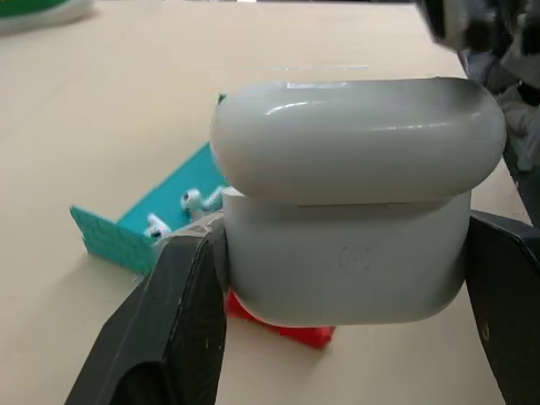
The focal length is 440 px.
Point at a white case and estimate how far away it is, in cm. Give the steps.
Position in the image: (353, 209)
Edge pixels: (224, 208), (471, 198)
Apparent size = sqrt((471 - 224)**2 + (208 - 198)**2) = 247 px
Actual size ~ 4.9 cm
Depth = focal length * actual size / apparent size = 440 * 4.9 / 247 = 8.7 cm
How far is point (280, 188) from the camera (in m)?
0.075
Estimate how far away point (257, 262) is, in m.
0.088
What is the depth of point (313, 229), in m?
0.084
